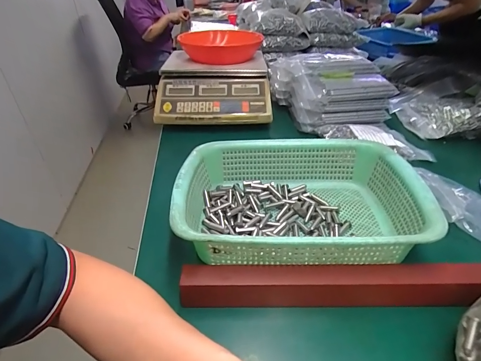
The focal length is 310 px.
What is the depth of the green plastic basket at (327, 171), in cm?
41.0
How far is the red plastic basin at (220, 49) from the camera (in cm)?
79.3
